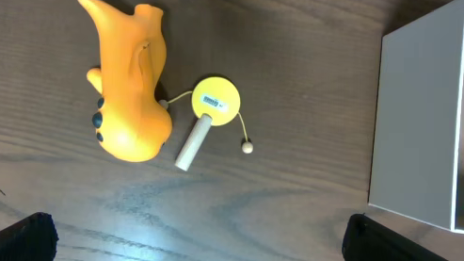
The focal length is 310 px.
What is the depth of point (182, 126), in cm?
31.9
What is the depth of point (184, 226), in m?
0.313
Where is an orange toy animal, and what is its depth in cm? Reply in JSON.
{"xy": [131, 120], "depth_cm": 25.2}
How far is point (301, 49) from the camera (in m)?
0.332
